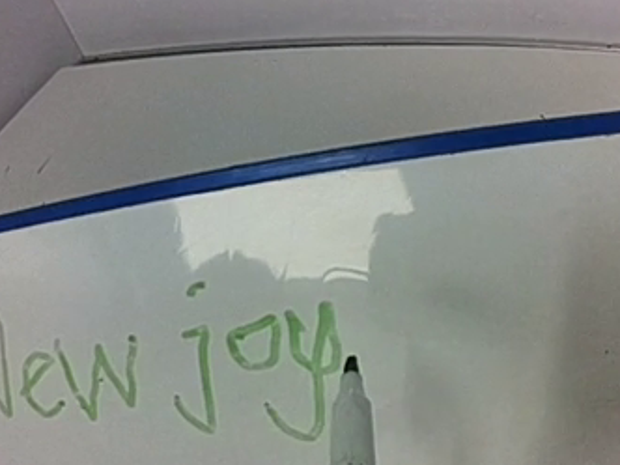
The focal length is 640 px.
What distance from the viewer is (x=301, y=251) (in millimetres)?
174

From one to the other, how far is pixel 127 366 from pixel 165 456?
0.107 feet

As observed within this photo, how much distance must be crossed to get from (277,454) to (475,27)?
1.649ft

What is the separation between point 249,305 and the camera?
0.182 metres

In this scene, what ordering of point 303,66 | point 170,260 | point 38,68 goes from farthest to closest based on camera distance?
point 38,68
point 303,66
point 170,260

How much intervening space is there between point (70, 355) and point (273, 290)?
78 millimetres

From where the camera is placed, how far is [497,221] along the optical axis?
6.29 inches

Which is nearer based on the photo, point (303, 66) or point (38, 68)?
point (303, 66)

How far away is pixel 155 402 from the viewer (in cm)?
19.7

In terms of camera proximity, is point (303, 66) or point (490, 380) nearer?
point (490, 380)

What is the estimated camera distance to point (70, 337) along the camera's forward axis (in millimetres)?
201

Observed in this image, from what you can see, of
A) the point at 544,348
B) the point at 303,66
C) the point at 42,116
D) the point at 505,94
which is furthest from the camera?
the point at 42,116

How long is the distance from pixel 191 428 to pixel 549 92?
39.0 centimetres

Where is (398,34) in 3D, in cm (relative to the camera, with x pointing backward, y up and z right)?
(-62.9, 20.2, 8.8)

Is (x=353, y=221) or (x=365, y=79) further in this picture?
(x=365, y=79)

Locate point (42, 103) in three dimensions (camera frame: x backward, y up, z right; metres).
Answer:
(-0.756, 0.165, -0.338)

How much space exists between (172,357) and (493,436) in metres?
0.099

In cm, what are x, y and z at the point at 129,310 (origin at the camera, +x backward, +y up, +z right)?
(-19.3, -2.4, -5.6)

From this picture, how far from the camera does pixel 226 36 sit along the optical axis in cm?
73.5

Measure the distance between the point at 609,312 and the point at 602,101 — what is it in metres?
0.340

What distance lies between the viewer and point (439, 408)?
0.173 metres

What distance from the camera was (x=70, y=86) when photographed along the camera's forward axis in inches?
30.00

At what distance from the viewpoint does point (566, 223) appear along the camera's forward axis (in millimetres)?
156
